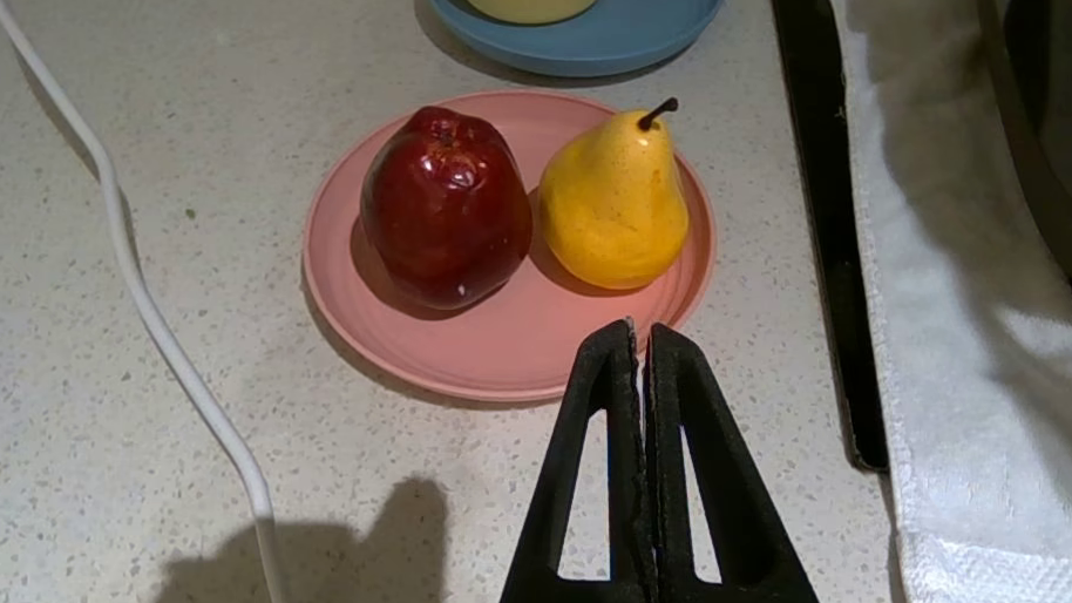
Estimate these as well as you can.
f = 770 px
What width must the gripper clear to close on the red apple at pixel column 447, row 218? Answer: Looks like 2.8 in.
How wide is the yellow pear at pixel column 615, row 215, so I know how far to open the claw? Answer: Roughly 2.6 in.
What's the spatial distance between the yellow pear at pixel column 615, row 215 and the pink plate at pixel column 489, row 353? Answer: It comes to 3.4 in.
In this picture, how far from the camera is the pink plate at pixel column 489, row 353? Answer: It's about 14.1 in away.
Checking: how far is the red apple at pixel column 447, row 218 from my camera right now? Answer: About 12.4 in from the camera.
